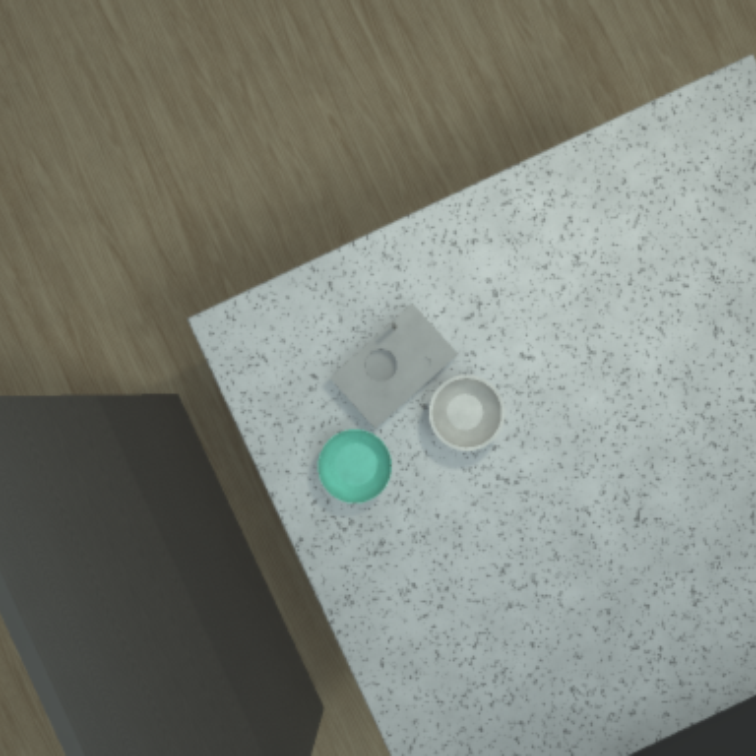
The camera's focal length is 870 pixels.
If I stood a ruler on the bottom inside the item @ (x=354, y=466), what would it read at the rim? 3.1 cm.
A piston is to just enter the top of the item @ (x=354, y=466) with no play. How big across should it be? 9.9 cm.
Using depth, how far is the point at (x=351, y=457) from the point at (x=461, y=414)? 16.5 cm.
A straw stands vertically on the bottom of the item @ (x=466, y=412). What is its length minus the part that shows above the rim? 4.2 cm.
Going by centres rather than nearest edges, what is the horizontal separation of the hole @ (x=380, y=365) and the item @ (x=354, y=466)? 14.1 cm.
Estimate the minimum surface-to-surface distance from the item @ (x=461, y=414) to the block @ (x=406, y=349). 2.0 cm.
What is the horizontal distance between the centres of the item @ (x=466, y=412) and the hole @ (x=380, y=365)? 13.3 cm.
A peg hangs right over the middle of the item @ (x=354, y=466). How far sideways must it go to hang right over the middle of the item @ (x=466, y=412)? 16.7 cm.
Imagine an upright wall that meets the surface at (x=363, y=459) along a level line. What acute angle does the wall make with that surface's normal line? 1 deg.
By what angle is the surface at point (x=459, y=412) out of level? 1 deg.
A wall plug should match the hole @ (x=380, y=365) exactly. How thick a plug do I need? 4.5 cm.
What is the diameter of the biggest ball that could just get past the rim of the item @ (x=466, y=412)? 9.2 cm.
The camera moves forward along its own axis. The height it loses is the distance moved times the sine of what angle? 88 deg.
